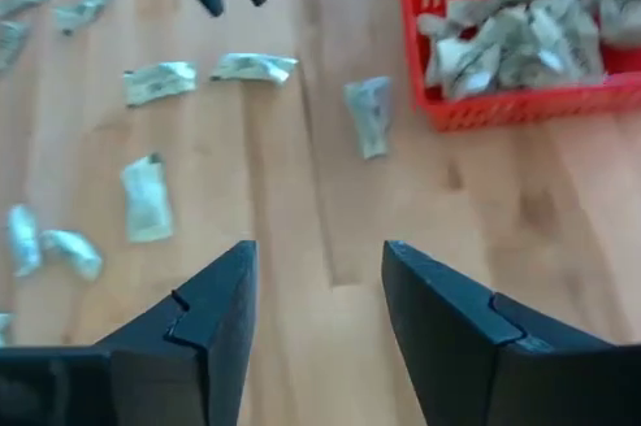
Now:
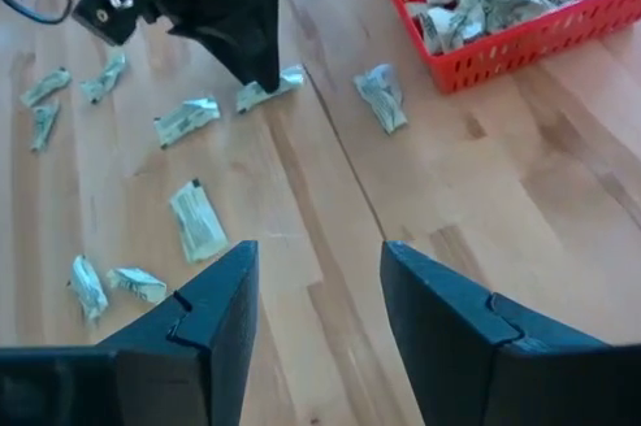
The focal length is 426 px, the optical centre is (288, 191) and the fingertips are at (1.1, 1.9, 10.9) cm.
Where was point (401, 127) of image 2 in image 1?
[378, 156]
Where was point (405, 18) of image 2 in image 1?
[409, 38]
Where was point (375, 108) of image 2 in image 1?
[358, 126]
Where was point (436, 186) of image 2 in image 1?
[397, 232]
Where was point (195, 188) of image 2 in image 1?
[153, 164]
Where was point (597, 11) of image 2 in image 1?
[619, 93]
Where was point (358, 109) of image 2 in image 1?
[340, 123]
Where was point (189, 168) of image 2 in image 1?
[151, 138]
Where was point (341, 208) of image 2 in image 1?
[295, 227]
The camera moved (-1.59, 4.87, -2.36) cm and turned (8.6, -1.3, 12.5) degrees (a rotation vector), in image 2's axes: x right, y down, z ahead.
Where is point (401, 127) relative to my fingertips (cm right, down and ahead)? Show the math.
In image 1: (378, 156)
Lens distortion: small
Without the rotation = (378, 156) rotated by (-8.6, 1.3, -12.5) degrees = (385, 200)
Disparity in y = 200 − 127 = 73 px
Pixels from centre = 200 − 191 = 9 px
Depth = (focal length × move down − pixels from centre × move ahead) ÷ disparity = (426 × 4.87 − 9 × (-2.36)) ÷ 73 = (2074.62 − (-21.24)) ÷ 73 = 2095.86 ÷ 73 = 28.7 cm
Right of the camera = (x − centre x) × depth ÷ focal length = (401 − 288) × 28.7 ÷ 426 = 7.6 cm
Down from the camera = (y − centre y) × depth ÷ focal length = (127 − 191) × 28.7 ÷ 426 = -4.3 cm
Offset = (right, down, depth) − fingertips = (7.6, -4.3, 28.7) − (1.1, 1.9, 10.9) = (6.5, -6.2, 17.8) cm
Between the fingers? no
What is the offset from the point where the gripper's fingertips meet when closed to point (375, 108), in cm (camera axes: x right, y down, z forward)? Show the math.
In image 1: (358, 126)
Lens distortion: small
Without the rotation = (358, 126) rotated by (-8.6, 1.3, -12.5) degrees = (358, 175)
Disparity in y = 175 − 108 = 67 px
Pixels from centre = 175 − 191 = -16 px
Depth = (focal length × move down − pixels from centre × move ahead) ÷ disparity = (426 × 4.87 − (-16) × (-2.36)) ÷ 67 = (2074.62 − 37.76) ÷ 67 = 2036.86 ÷ 67 = 30.4 cm
Right of the camera = (x − centre x) × depth ÷ focal length = (375 − 288) × 30.4 ÷ 426 = 6.2 cm
Down from the camera = (y − centre y) × depth ÷ focal length = (108 − 191) × 30.4 ÷ 426 = -5.9 cm
Offset = (right, down, depth) − fingertips = (6.2, -5.9, 30.4) − (1.1, 1.9, 10.9) = (5.1, -7.8, 19.5) cm
Between the fingers? no
